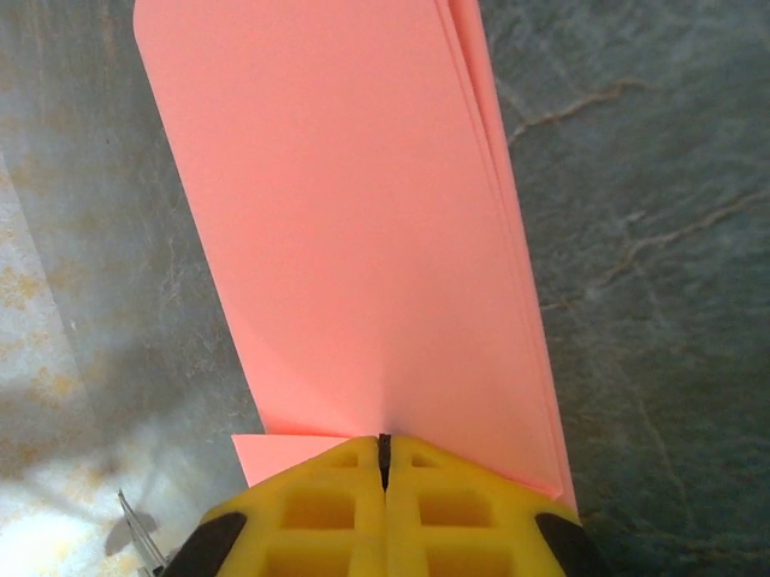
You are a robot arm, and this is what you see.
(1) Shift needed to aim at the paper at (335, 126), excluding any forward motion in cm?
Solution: 1.0 centimeters left, 6.2 centimeters up.
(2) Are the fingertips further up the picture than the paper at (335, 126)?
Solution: No.
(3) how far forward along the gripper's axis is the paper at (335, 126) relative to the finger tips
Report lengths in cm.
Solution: 1.4 centimeters.
